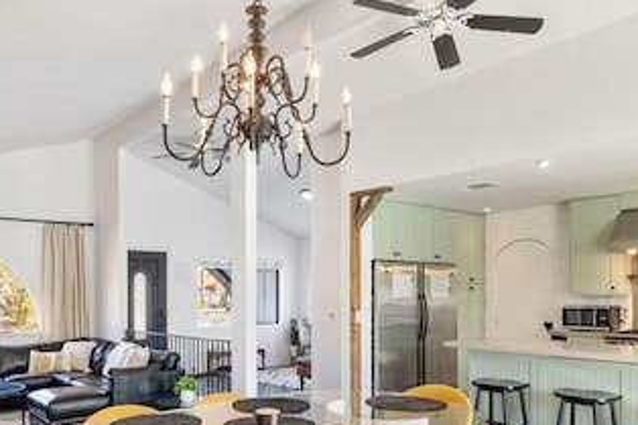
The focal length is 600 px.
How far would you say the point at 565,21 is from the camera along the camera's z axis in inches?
165

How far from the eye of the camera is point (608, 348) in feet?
15.0

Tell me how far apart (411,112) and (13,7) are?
3294mm

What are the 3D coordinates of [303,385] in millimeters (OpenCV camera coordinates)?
(-233, 2513, 8481)

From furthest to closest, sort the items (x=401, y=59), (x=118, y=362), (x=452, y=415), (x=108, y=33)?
(x=118, y=362)
(x=401, y=59)
(x=108, y=33)
(x=452, y=415)

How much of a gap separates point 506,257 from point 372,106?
268cm

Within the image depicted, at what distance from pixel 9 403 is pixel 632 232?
6723 mm

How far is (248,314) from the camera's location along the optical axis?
5.39m

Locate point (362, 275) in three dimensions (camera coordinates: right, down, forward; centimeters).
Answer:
(41, 64, 590)

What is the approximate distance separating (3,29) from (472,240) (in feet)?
17.4

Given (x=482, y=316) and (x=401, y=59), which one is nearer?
(x=401, y=59)

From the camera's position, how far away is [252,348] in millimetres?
5343

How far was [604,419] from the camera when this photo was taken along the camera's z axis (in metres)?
4.35

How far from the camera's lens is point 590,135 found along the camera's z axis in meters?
4.43

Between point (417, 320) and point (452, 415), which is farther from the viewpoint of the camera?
point (417, 320)

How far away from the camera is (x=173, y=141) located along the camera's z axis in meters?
7.78

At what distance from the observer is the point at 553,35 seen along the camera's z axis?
172 inches

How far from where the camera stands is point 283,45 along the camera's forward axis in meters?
4.61

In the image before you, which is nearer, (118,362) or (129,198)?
(118,362)

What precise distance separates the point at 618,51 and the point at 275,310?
7.62 meters

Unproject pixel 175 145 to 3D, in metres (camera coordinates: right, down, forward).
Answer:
(-1.90, -0.85, 8.00)

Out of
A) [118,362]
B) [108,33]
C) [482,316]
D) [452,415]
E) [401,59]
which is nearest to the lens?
[452,415]

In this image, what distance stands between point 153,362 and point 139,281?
3.37 metres
